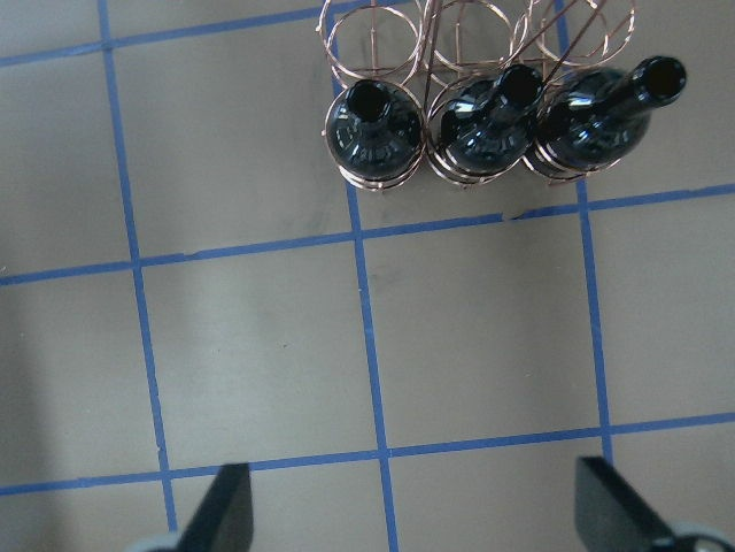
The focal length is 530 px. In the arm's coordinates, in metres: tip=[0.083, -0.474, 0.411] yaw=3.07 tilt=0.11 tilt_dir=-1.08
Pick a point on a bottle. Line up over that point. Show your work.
Bottle: pixel (593, 121)
Going straight down, the gripper lands at: (406, 330)
Gap right in the image ≈ 0.136 m
Gap up in the image ≈ 0.166 m
Image right, in the arm's axes = (cos(yaw), sin(yaw)) = (cos(3.07), sin(3.07)) = (-0.997, 0.072)
Image up, in the arm's axes = (-sin(yaw), cos(yaw)) = (-0.072, -0.997)
Move = gap right * image right + gap up * image up = 0.136 * (-0.997, 0.072) + 0.166 * (-0.072, -0.997) = (-0.148, -0.156) m
Target = tip + move = (0.083, -0.474) + (-0.148, -0.156) = (-0.065, -0.630) m
Length of the move = sqrt((-0.148)^2 + (-0.156)^2) = 0.215 m
Already lined up (within 0.02 m)? 0.215 >= 0.02, so no
